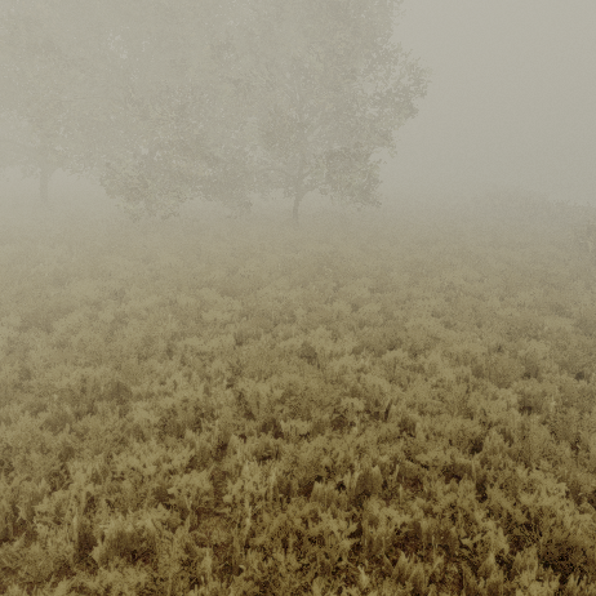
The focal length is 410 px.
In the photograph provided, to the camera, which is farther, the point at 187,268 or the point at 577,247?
the point at 577,247

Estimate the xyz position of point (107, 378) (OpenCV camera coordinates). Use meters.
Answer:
(-2.96, 1.22, 6.74)

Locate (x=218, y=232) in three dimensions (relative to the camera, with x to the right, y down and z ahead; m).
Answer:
(-3.48, -2.95, 18.26)

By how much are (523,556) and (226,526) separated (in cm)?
312

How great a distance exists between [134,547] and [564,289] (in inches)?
537

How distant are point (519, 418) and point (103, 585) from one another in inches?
216

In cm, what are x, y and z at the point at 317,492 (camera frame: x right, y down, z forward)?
(24, 215, 488)

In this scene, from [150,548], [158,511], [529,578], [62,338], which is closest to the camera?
[529,578]

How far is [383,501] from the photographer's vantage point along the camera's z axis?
15.6 ft

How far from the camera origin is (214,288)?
10852 millimetres

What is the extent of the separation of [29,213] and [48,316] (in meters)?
15.1

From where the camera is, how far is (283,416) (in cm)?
622

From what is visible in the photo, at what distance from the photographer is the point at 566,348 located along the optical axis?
8239mm

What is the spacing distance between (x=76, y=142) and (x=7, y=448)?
17.4 meters

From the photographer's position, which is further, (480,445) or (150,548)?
(480,445)

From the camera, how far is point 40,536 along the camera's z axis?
433 centimetres

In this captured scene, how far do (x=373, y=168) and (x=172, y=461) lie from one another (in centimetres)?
1597

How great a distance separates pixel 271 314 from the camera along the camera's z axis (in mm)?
9932

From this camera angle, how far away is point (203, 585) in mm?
3677

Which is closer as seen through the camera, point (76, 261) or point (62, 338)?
point (62, 338)

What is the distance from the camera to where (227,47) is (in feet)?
49.4

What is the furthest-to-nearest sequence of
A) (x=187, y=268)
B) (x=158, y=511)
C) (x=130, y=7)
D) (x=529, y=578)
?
(x=130, y=7), (x=187, y=268), (x=158, y=511), (x=529, y=578)

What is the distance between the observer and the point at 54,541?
4048mm
